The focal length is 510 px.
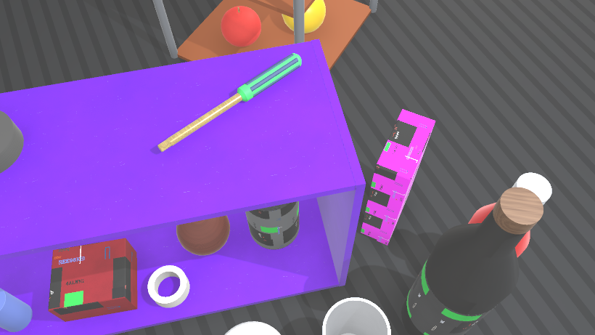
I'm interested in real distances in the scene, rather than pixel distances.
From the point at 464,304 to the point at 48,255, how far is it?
51.6cm

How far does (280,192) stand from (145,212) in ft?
0.358

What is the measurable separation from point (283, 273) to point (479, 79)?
446mm

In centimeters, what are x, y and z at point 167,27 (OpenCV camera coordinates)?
(-20.1, -21.8, 78.9)

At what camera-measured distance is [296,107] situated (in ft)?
1.506

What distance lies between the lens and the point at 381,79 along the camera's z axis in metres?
0.816

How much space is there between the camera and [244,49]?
0.845 meters

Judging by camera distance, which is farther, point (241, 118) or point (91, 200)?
point (241, 118)

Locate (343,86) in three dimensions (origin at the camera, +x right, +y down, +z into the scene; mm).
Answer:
(73, -129, 810)

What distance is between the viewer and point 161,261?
0.656 metres

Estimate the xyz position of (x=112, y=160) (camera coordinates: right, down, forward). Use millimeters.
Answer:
(-157, -6, 433)

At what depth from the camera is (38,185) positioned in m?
0.422

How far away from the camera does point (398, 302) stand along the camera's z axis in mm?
633

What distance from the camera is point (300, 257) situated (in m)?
0.656

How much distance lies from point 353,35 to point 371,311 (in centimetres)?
49.5

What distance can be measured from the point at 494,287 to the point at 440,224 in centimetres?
25.6

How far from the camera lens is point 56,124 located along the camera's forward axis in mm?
453

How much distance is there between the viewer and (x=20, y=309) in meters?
0.597

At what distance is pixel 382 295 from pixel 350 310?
0.098 metres
